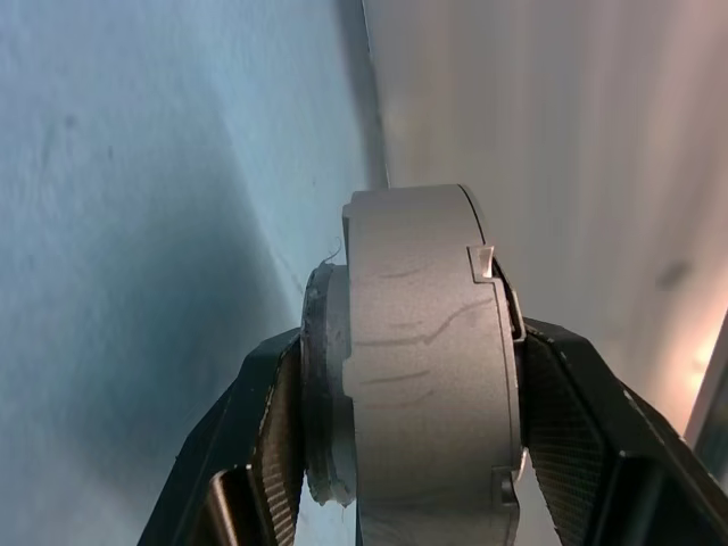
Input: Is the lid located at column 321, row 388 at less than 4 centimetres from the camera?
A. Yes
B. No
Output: B
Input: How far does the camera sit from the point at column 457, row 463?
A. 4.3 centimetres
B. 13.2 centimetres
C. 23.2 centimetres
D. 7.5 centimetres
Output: D
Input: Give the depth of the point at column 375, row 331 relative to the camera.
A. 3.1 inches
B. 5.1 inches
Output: A
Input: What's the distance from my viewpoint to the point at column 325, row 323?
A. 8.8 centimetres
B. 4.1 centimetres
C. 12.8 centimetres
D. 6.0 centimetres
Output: A
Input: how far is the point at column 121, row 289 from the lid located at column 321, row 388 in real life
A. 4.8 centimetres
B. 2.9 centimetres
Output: A
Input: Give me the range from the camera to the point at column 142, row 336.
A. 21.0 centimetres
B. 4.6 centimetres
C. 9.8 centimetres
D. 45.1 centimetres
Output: C
